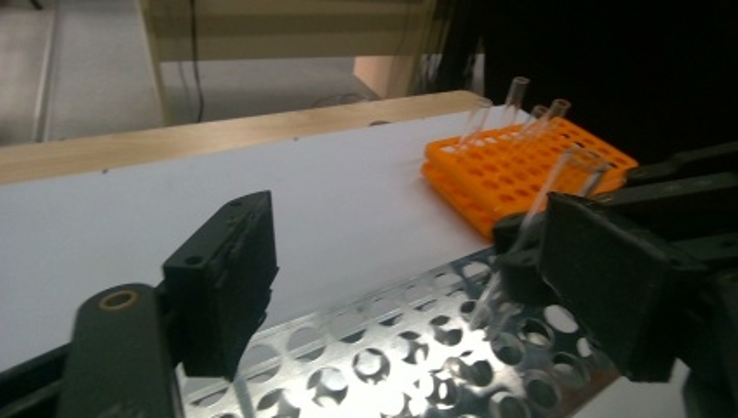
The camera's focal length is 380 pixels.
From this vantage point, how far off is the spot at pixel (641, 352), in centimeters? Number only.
7.0
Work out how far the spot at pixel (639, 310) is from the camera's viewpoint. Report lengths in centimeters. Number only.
6.9
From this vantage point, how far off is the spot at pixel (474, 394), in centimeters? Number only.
17.8
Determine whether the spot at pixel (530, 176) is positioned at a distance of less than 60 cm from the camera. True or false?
true
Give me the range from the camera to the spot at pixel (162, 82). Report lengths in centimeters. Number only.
144.3
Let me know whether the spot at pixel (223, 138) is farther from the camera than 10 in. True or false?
true
